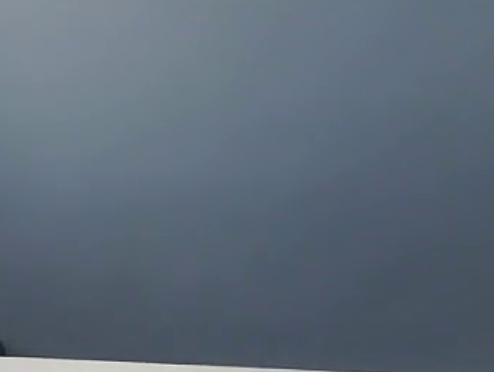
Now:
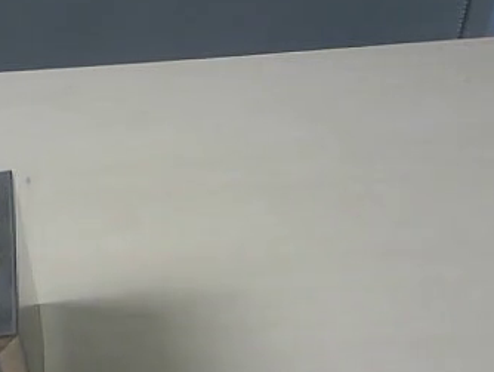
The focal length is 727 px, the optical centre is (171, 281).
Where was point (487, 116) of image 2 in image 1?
out of view
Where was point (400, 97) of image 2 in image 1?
out of view
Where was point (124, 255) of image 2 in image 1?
out of view
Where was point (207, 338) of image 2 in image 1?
out of view
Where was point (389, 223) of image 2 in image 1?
out of view
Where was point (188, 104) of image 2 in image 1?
out of view
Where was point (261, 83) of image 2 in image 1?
out of view
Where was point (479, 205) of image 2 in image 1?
out of view
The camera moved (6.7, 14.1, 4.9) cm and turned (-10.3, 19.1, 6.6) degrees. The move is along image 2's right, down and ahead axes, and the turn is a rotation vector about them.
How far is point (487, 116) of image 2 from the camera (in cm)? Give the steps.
Match in image 1: out of view, so can't triangulate
Depth by eye ≈ 54.3 cm
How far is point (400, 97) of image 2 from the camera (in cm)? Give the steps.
Match in image 1: out of view, so can't triangulate
Depth by eye ≈ 57.2 cm
